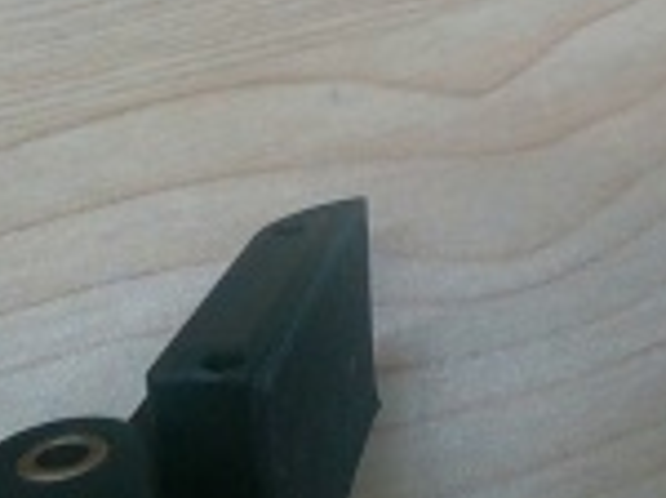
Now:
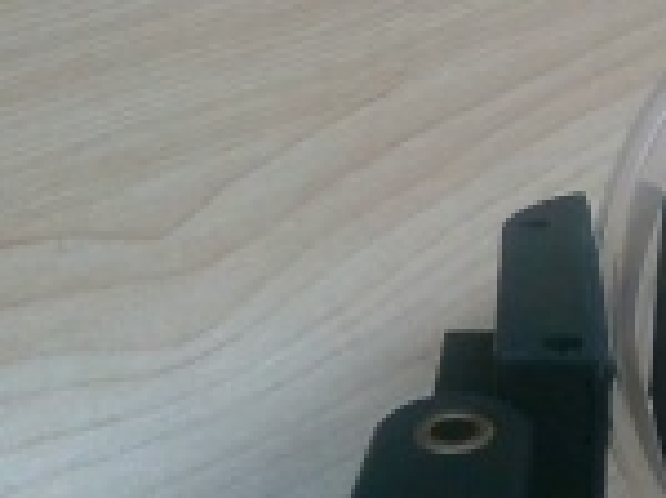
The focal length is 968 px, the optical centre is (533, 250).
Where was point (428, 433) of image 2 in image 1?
on the gripper
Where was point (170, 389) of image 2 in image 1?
[497, 327]
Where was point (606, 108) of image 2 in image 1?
out of view
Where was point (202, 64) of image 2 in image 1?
out of view
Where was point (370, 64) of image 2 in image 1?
out of view
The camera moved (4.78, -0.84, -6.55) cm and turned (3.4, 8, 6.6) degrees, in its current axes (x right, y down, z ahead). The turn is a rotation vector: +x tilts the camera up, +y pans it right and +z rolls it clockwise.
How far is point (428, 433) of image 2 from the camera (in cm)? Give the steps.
Same point in image 1: it moves with the camera, so can't triangulate
Estimated depth ≈ 7.3 cm
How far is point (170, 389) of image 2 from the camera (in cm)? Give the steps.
Same point in image 1: (497, 327)
Lens distortion: small
Corrected for the turn = (497, 327) rotated by (-3.4, -8, -6.6) degrees = (372, 398)
Shift in x = 372 - 170 = 202 px
Pixels from centre = 372 - 533 = -161 px
Depth = (focal length × move right - pixels from centre × move ahead) / shift = (968 × 4.78 - (-161) × (-6.55)) / 202 = (4627.04 - 1054.55) / 202 = 3572.49 / 202 = 17.7 cm
